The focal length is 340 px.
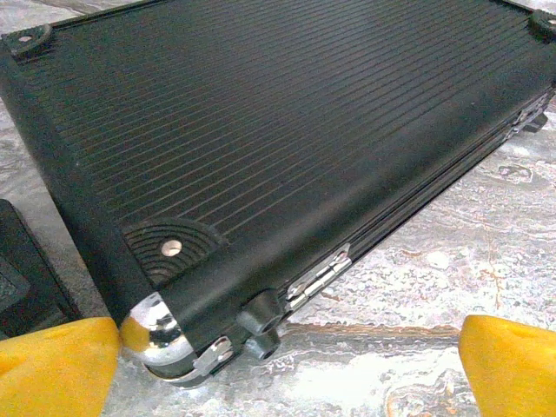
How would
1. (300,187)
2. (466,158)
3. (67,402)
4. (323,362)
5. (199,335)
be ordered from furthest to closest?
(466,158) → (323,362) → (300,187) → (199,335) → (67,402)

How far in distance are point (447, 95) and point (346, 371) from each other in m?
0.134

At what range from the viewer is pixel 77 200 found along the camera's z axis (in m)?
0.115

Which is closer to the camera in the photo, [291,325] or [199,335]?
[199,335]

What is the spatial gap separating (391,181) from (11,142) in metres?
0.239

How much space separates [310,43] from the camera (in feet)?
0.607

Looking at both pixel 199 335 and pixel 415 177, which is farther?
pixel 415 177

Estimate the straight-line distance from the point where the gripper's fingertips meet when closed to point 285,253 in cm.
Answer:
2.7

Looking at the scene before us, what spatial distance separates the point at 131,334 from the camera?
0.094 metres

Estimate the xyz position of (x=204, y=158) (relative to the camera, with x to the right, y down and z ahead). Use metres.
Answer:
(-0.029, -0.019, 0.128)

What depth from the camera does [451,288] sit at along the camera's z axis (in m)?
0.169

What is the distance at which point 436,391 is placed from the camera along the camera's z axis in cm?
14.0

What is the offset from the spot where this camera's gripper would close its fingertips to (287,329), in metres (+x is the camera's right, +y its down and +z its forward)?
(0.001, 0.020, 0.061)

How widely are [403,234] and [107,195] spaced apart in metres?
0.148

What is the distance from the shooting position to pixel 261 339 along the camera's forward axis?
0.126 metres

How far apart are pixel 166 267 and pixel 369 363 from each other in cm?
9.9

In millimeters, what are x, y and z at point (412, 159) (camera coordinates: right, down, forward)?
(52, -20, 136)

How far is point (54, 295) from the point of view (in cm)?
14.4

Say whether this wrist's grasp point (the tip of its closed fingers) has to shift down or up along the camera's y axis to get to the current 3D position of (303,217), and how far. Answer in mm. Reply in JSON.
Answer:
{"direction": "up", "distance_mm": 32}

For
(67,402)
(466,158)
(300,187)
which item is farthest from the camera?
(466,158)

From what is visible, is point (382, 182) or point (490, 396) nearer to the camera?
point (490, 396)

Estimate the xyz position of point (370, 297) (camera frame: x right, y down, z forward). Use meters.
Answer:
(0.043, 0.043, 0.165)

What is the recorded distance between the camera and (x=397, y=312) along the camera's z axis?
0.161 m

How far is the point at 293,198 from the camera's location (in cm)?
11.9

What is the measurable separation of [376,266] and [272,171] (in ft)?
0.275

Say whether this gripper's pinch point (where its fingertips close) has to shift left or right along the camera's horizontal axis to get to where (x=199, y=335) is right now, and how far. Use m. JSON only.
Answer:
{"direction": "left", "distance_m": 0.025}

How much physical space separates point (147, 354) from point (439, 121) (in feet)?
0.467
